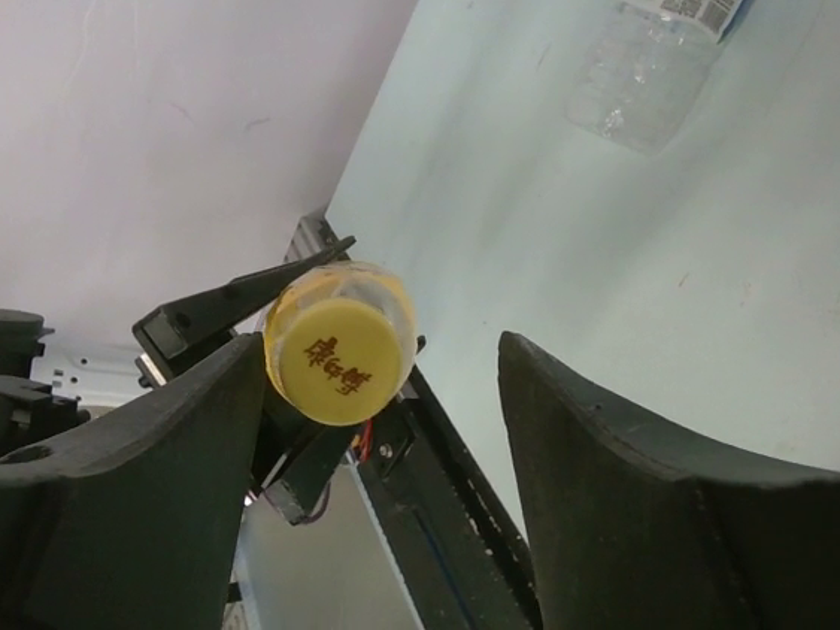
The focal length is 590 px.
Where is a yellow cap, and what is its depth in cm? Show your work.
Pixel: (340, 354)
Endpoints: (305, 414), (376, 309)
Apparent size = √((376 - 305)² + (414 - 309)²) = 127 px
Actual size ≈ 3.1 cm
Depth = focal length × actual size / apparent size = 590 × 3.1 / 127 = 14.4 cm
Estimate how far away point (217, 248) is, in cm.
85.5
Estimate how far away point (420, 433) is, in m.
0.584
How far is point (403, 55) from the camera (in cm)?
70.4
